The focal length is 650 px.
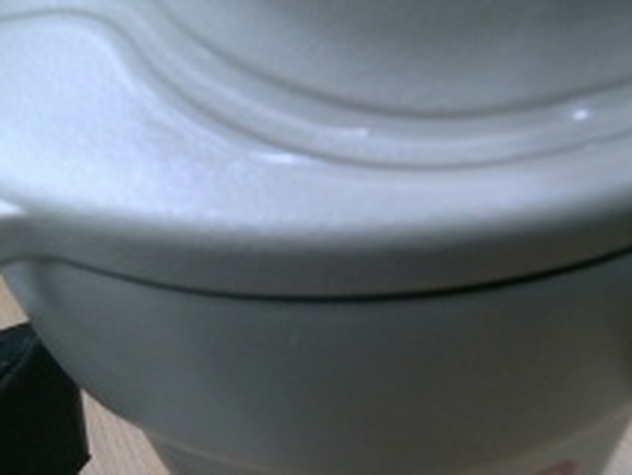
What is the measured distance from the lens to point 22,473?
0.222 ft

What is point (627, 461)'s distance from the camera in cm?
17.0

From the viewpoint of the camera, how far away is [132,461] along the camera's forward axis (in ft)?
0.607

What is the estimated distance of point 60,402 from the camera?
7.6 cm

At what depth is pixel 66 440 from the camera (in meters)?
0.077

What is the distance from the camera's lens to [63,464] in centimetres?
7.6
